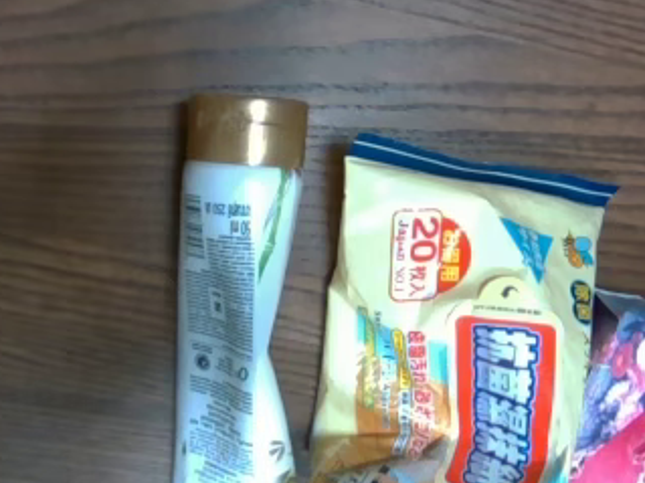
Operator: To fill a windowsill from end to end, which would you need a smaller number of, the shiny gold cap located at (x=245, y=128) or the yellow packet located at (x=459, y=292)?
Robot: the yellow packet
Operator: Between the claim that the yellow packet located at (x=459, y=292) is further left than the tube and the claim that the tube is further left than the yellow packet located at (x=459, y=292), which is correct, the first claim or the second claim?
Robot: the second claim
Operator: Going by the picture, should the yellow packet located at (x=459, y=292) be shifted right or left to make it more off-centre?
Robot: right
Operator: If this photo were rotated 180 degrees, which would then sit nearer the top edge, the tube or the yellow packet located at (x=459, y=292)?
Robot: the tube
